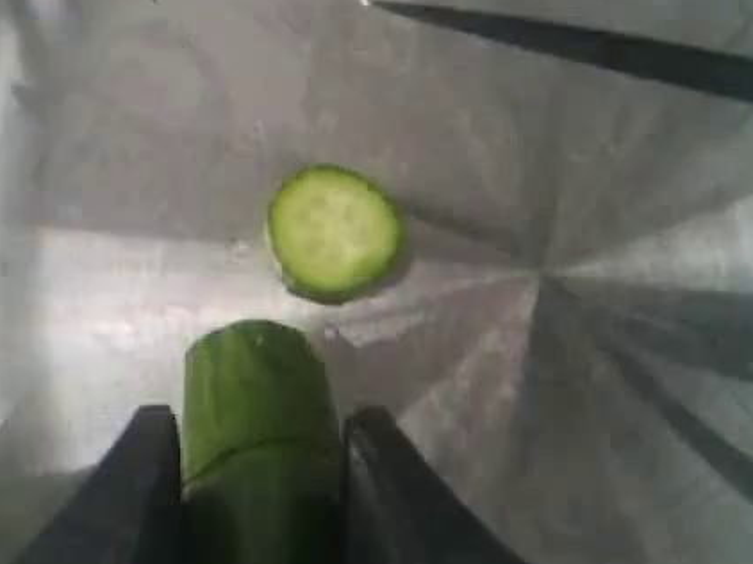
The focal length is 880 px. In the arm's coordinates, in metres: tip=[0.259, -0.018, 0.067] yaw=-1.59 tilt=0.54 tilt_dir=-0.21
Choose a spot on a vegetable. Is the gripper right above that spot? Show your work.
Vegetable: at (259, 473)
Where the gripper would land: (262, 471)
Error right in the picture ≈ -0.002 m
Error up in the picture ≈ 0.001 m
Picture right, in the arm's axes = (cos(yaw), sin(yaw)) = (cos(-1.59), sin(-1.59)) = (-0.019, -1.000)
Picture up, in the arm's axes = (-sin(yaw), cos(yaw)) = (1.000, -0.019)
Move = error right × picture right + error up × picture up = -0.002 × (-0.019, -1.000) + 0.001 × (1.000, -0.019) = (0.001, 0.002) m
Goal = tip + move = (0.259, -0.018) + (0.001, 0.002) = (0.260, -0.016) m
Length of the move = √(0.001² + 0.002²) = 0.002 m
Lined up (within 0.02 m)? 0.002 < 0.02, so yes
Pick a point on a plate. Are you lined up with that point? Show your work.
Plate: at (40, 116)
Where the gripper would land: (262, 471)
Error right in the picture ≈ -0.038 m
Error up in the picture ≈ 0.066 m
Picture right, in the arm's axes = (cos(yaw), sin(yaw)) = (cos(-1.59), sin(-1.59)) = (-0.019, -1.000)
Picture up, in the arm's axes = (-sin(yaw), cos(yaw)) = (1.000, -0.019)
Move = error right × picture right + error up × picture up = -0.038 × (-0.019, -1.000) + 0.066 × (1.000, -0.019) = (0.067, 0.037) m
Goal = tip + move = (0.259, -0.018) + (0.067, 0.037) = (0.326, 0.019) m
Length of the move = √(0.067² + 0.037²) = 0.077 m
Lined up (within 0.02 m)? 0.077 ≥ 0.02, so no
